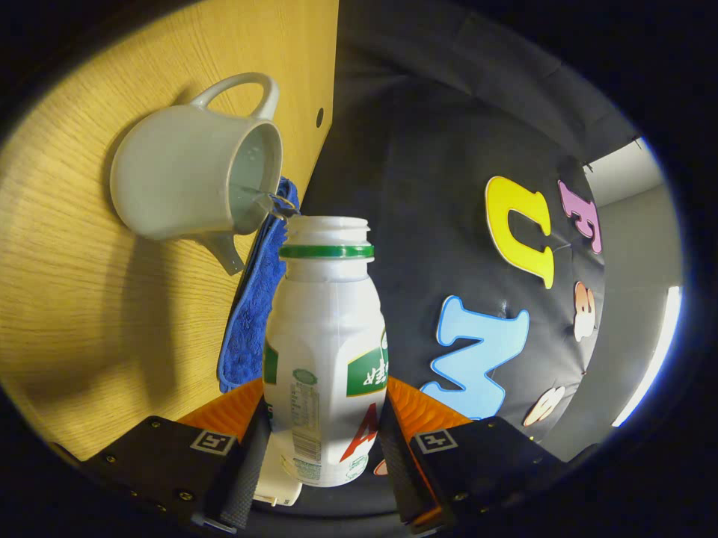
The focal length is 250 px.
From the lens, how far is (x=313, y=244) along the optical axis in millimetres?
81

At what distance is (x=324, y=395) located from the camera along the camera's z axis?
7.6cm

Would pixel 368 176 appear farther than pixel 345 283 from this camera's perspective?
Yes

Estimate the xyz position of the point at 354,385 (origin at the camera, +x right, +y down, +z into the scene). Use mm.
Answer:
(0, 49, 80)

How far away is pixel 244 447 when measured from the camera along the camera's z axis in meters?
0.06

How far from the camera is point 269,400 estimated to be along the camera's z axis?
8.6 cm

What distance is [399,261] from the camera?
462 mm

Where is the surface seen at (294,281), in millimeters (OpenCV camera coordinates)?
(-23, 5, 84)

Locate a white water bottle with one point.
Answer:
(321, 336)

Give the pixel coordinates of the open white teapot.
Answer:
(179, 179)

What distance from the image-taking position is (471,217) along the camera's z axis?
19.51 inches

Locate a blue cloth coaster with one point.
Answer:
(250,314)

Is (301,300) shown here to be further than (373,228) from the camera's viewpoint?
No

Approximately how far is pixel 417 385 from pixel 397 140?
62.5cm

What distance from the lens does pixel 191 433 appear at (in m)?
0.05

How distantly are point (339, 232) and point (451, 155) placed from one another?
58.5cm

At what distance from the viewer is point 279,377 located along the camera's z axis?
0.08 meters

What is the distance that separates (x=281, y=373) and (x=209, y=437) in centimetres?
4.3

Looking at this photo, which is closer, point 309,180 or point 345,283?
point 345,283

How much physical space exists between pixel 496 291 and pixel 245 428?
0.54 m
